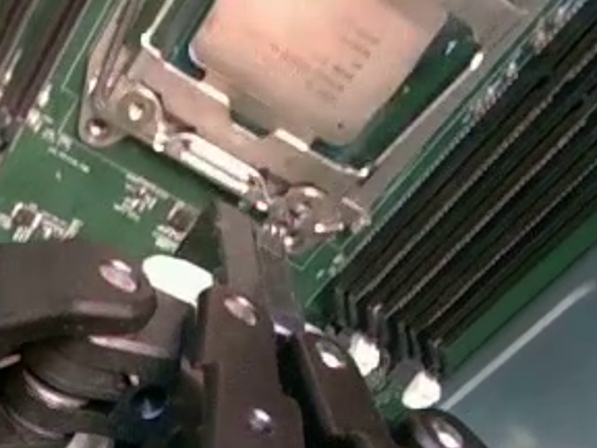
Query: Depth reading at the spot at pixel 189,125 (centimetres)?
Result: Maybe 18.9 cm.
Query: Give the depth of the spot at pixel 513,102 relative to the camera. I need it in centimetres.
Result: The depth is 19.4 cm.
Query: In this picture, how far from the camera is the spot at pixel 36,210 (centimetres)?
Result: 20.5 cm from the camera.
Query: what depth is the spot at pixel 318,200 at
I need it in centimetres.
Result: Roughly 19.9 cm.
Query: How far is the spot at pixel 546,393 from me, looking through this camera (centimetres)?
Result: Roughly 20.7 cm.
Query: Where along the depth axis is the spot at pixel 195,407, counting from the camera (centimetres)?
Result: About 9.1 cm.
